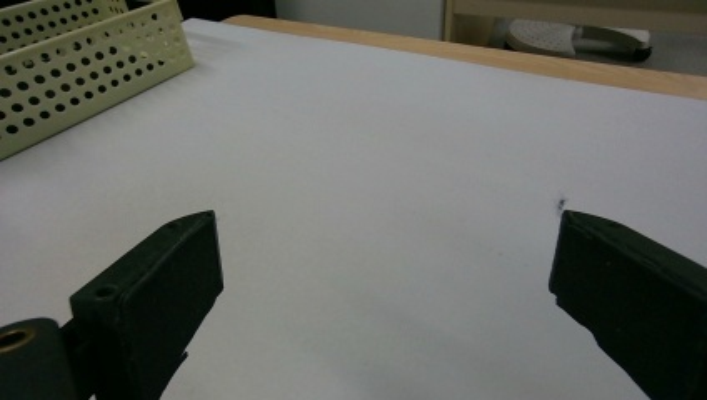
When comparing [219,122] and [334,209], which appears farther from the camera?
[219,122]

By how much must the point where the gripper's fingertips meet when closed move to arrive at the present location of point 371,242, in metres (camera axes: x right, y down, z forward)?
(0.002, 0.020, 0.113)

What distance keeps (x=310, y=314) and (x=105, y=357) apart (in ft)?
0.462

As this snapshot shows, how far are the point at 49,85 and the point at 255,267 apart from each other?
31.3 cm

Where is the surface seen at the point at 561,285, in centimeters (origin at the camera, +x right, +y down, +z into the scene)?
(5.1, 2.1, 8.9)

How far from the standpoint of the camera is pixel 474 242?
0.712 feet

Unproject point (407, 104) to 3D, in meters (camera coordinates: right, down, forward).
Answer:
(0.052, -0.091, 0.345)

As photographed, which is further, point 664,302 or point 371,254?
point 371,254

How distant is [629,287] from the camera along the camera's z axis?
71 millimetres

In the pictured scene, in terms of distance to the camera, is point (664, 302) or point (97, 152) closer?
point (664, 302)

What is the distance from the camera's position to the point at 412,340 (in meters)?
0.177

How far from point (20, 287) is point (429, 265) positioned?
25.7 centimetres

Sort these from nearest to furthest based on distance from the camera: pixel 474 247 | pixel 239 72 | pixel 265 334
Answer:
1. pixel 265 334
2. pixel 474 247
3. pixel 239 72

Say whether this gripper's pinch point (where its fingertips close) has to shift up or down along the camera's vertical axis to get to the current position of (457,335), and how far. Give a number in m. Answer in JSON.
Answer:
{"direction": "down", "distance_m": 0.060}

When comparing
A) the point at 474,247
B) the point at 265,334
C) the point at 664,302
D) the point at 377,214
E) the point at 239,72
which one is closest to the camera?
the point at 664,302

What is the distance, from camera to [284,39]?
0.511 metres

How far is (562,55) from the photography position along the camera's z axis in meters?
1.502

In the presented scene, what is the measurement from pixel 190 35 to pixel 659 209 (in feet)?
2.062

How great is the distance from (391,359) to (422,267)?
0.184 feet

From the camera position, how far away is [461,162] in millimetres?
273

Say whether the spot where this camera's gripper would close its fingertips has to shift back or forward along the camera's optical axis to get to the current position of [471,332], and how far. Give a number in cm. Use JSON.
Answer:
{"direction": "forward", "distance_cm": 6.4}

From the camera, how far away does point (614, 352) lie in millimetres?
75

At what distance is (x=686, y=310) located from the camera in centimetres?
6.1

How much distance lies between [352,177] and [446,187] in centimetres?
6.9

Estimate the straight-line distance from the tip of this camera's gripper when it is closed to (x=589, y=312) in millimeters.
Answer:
58

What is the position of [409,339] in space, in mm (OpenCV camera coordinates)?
(28, 69, 178)

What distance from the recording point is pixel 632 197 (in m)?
0.228
